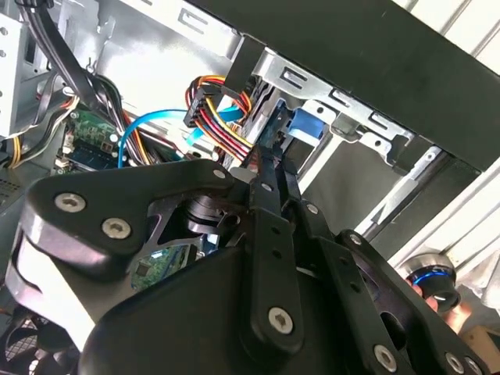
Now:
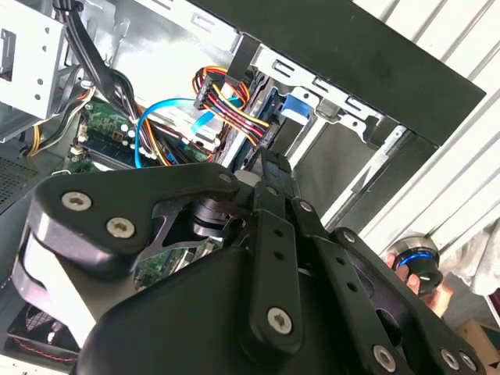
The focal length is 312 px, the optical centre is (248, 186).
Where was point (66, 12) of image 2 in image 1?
[32, 9]
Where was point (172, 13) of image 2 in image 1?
[154, 10]
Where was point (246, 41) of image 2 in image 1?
[248, 45]
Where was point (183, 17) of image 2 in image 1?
[169, 14]
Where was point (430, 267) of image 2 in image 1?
[446, 287]
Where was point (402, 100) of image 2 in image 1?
[440, 117]
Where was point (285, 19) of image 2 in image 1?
[297, 16]
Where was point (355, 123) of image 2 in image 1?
[378, 143]
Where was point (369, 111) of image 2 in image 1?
[396, 129]
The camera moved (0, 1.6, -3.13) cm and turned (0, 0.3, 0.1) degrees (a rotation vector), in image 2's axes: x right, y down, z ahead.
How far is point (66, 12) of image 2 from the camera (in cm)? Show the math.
Same point in image 1: (32, 9)
Lens distortion: small
Without the rotation = (32, 9) rotated by (0, -0.3, -0.1) degrees = (29, 9)
Shift in x = 29 - 66 = -37 px
Pixels from centre = 29 - 248 = -219 px
Depth = (focal length * move right - pixels from centre * move ahead) / shift = (312 * 0 - (-219) * (-3.13)) / (-37) = (0 - 685.47) / (-37) = -685.47 / (-37) = 18.5 cm
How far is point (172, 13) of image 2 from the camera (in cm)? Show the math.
Same point in image 1: (154, 10)
Lens distortion: small
Without the rotation = (154, 10) rotated by (0, -0.3, -0.1) degrees = (152, 10)
Shift in x = 152 - 172 = -20 px
Pixels from centre = 152 - 248 = -96 px
Depth = (focal length * move right - pixels from centre * move ahead) / shift = (312 * 0 - (-96) * (-3.13)) / (-20) = (0 - 300.48) / (-20) = -300.48 / (-20) = 15.0 cm
